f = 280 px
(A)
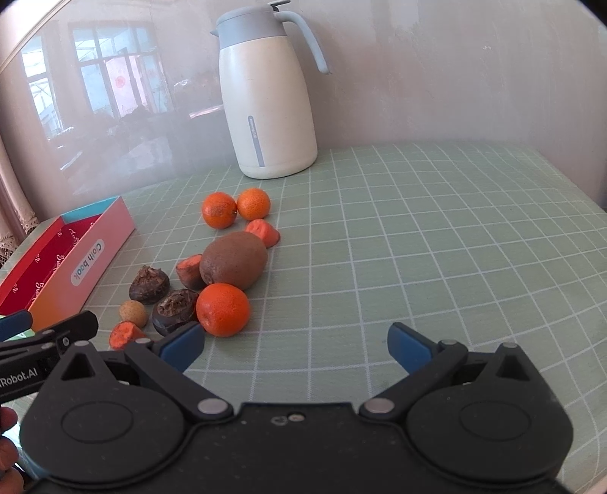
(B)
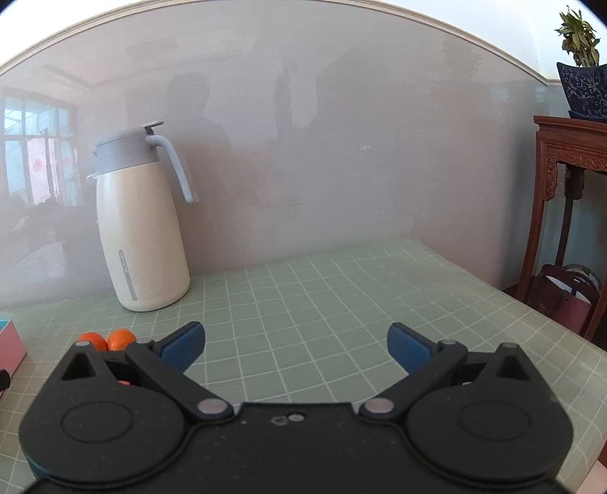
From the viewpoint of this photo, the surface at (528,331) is 24.6 cm away.
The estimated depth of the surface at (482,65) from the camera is 51.4 cm.
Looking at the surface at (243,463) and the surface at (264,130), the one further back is the surface at (264,130).
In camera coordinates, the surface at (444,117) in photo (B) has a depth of 53.4 cm.
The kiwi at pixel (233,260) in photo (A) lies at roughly 21.3 cm from the camera.
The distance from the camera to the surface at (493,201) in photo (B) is 65.8 cm.
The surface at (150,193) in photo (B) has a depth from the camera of 33.7 cm.
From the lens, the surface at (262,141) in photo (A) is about 36.5 cm away.
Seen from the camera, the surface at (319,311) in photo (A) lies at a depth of 20.8 cm.
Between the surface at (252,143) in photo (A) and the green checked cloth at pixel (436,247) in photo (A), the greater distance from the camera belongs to the surface at (252,143) in photo (A).
